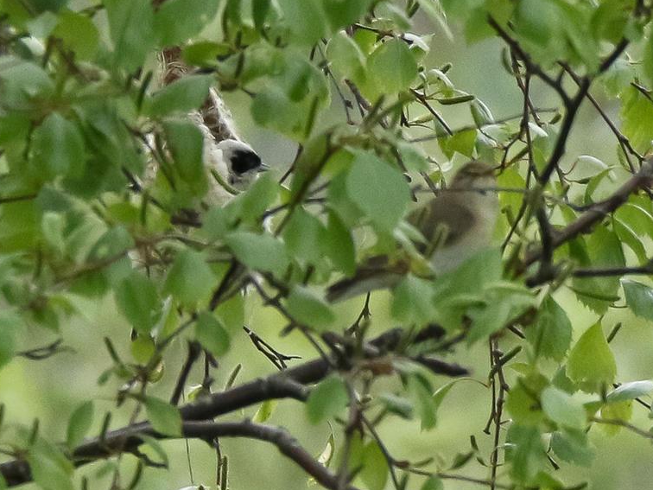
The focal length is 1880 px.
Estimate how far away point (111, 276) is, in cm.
79.0
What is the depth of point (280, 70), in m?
0.832
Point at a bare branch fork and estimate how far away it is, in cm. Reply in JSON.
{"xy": [643, 171], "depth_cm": 96.0}
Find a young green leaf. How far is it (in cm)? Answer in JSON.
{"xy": [592, 360], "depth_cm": 104.7}
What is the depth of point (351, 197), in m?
0.768
